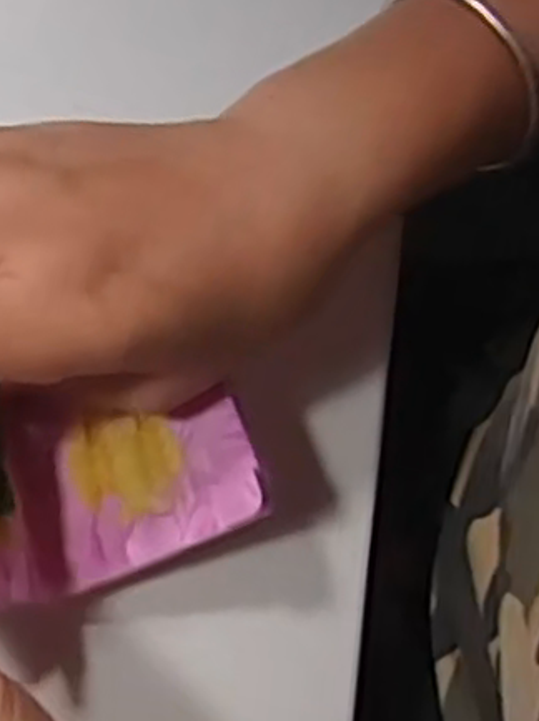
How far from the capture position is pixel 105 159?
25.5 centimetres

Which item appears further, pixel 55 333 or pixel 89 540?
pixel 89 540

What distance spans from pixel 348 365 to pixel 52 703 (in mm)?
136

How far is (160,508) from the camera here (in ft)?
0.97

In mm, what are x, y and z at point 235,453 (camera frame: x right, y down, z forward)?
(-9, 24, 293)

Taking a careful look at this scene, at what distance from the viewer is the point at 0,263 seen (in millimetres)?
230

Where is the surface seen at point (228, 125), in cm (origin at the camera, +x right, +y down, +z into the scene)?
(-1.1, -6.2, 27.6)

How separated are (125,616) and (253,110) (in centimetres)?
15.0

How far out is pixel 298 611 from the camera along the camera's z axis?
0.33 m

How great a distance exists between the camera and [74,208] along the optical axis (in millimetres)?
241

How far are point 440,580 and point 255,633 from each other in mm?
78

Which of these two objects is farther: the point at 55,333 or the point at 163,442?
the point at 163,442

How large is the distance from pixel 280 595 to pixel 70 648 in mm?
63

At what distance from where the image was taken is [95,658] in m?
0.32

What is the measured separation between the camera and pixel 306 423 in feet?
1.14

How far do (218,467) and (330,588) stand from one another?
0.06 m

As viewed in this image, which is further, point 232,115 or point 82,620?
point 82,620

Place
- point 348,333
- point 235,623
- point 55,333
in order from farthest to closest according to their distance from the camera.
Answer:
point 348,333 → point 235,623 → point 55,333

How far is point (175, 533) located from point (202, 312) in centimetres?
7.0

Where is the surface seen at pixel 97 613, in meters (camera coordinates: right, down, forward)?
(-0.050, 0.072, 0.319)

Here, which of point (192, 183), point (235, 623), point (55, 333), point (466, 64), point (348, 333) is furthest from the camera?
point (348, 333)

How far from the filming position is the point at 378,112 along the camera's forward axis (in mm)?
278

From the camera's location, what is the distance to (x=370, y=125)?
27.6 cm
